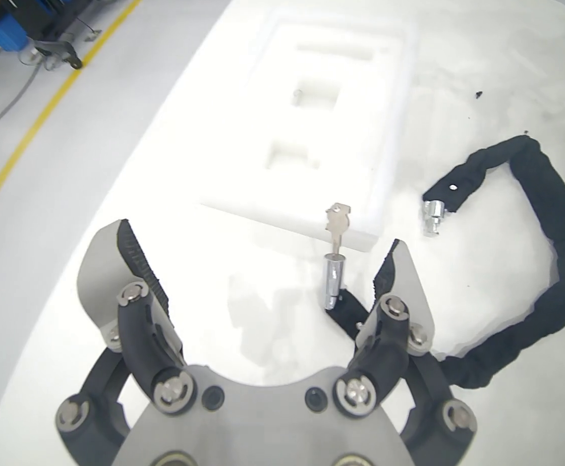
1. If I'm looking through this camera, how far away is pixel (348, 166), in inches? Leave out the unit.
9.3
2. Tell me the distance from the camera to pixel (259, 324). Measure in inches. Leave out the unit.
8.9
3. Camera distance of pixel (285, 364), in inches? Leave out the unit.
8.5
4. How far into the scene is pixel (331, 269), counting from the camera, in inches? Leave out the unit.
8.2
5. Where along the depth axis is pixel (42, 139), counting from the camera, in inches? Leave out the unit.
47.0
6. In this picture, how far from the camera is pixel (407, 69), in inches? Leave out the unit.
10.7
7. Need depth of pixel (440, 344) from the camera. Measure in inches. Leave out the unit.
8.4
